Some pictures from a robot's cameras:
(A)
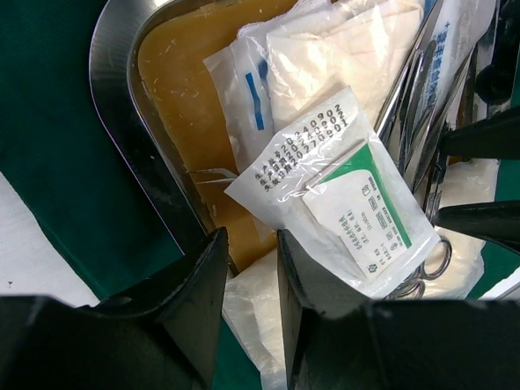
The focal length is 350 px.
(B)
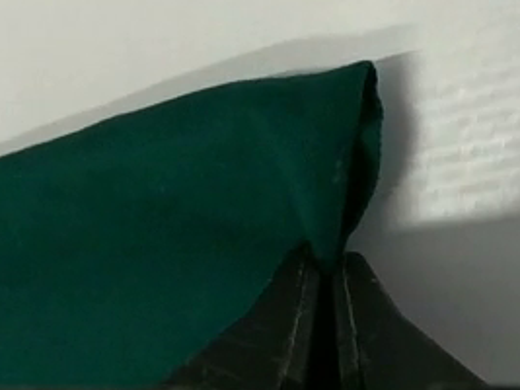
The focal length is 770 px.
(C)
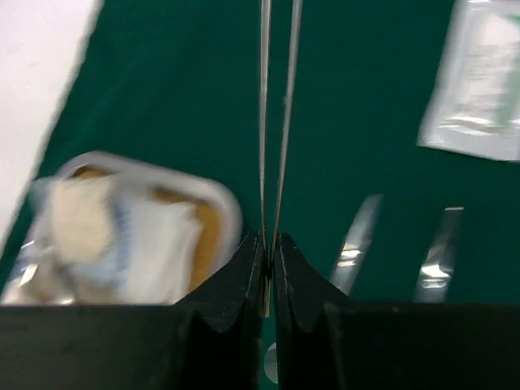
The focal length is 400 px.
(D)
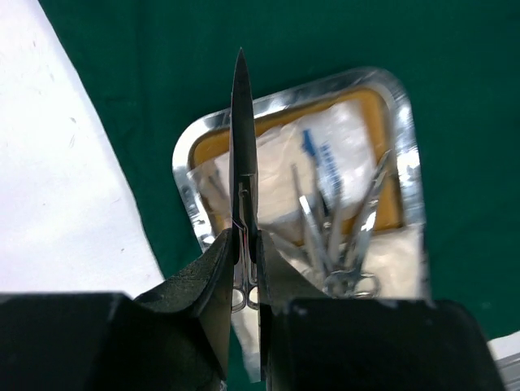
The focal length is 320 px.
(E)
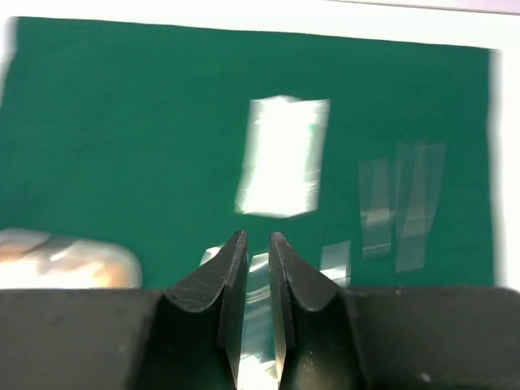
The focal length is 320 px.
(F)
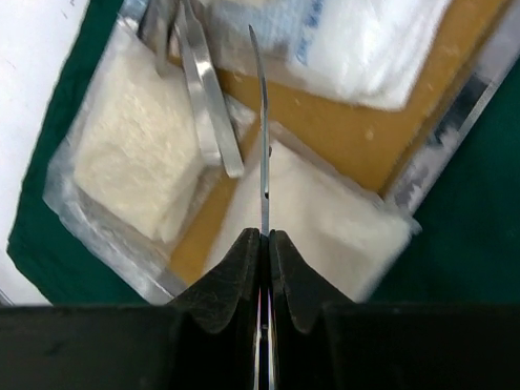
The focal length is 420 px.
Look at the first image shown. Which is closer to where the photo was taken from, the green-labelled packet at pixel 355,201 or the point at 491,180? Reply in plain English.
The closer one is the green-labelled packet at pixel 355,201.
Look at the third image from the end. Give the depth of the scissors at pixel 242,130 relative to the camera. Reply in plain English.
The camera is 12.2 cm from the scissors at pixel 242,130.
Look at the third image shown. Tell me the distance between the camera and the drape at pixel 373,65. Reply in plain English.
That's 28.9 cm.
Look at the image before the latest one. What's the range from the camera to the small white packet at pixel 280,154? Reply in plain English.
Approximately 34.8 cm.
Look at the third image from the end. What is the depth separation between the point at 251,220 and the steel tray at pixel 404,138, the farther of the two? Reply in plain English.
Something like 12.3 cm.
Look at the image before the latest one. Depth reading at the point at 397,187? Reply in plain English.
Roughly 33.3 cm from the viewpoint.
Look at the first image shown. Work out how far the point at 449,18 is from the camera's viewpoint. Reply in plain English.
Estimated at 14.0 cm.
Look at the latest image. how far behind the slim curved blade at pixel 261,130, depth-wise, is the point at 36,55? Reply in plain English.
Just about 8.2 cm.
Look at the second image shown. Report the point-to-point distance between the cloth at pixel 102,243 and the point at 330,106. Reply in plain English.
Just about 6.8 cm.
